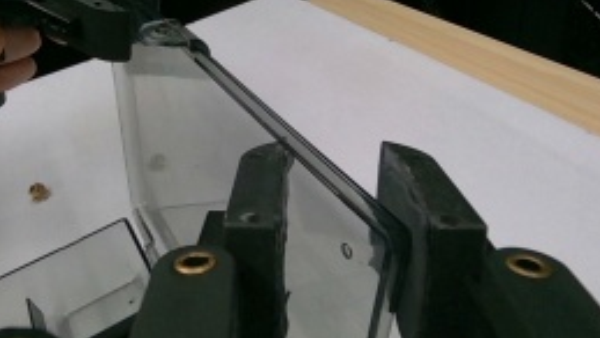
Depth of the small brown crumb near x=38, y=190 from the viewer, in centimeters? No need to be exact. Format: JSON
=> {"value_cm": 36}
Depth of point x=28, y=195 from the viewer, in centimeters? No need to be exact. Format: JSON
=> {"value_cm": 37}
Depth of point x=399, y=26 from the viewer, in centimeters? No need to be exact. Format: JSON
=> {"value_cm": 55}
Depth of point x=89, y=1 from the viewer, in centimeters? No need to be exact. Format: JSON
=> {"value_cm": 20}
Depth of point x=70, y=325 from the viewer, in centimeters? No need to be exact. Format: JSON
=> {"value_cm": 27}
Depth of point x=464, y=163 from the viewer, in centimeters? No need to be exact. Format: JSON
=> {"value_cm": 34}
